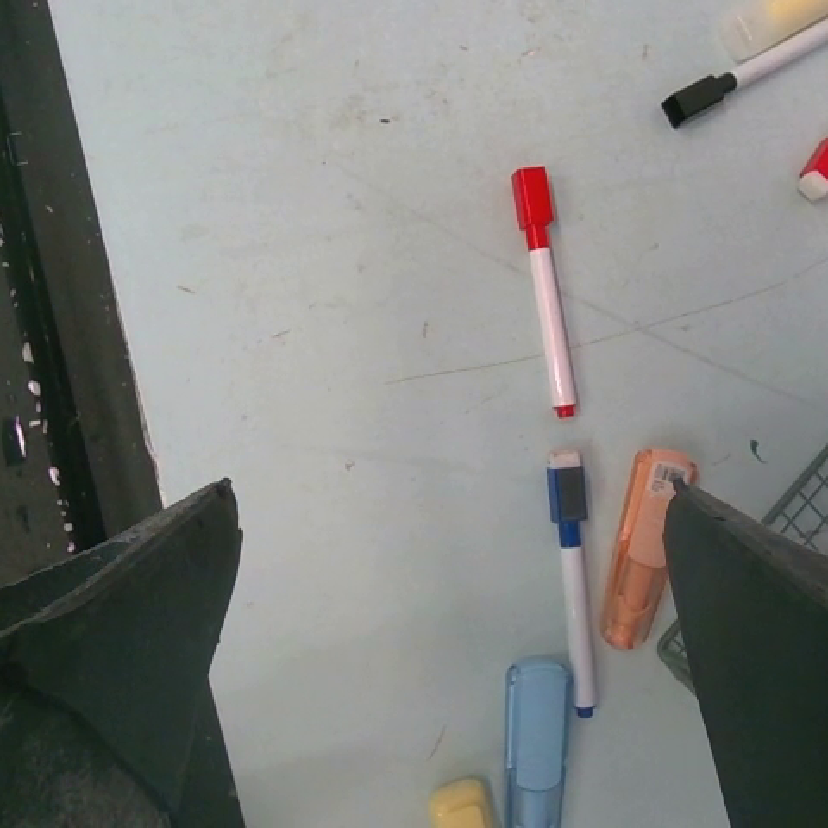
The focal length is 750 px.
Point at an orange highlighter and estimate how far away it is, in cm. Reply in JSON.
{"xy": [663, 466], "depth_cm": 31.4}
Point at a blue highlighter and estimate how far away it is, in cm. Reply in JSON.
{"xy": [540, 685], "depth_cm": 29.9}
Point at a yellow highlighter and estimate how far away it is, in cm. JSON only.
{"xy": [454, 797], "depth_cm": 29.2}
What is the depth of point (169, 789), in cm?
11.1
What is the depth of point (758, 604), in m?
0.103
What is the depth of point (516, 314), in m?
0.316
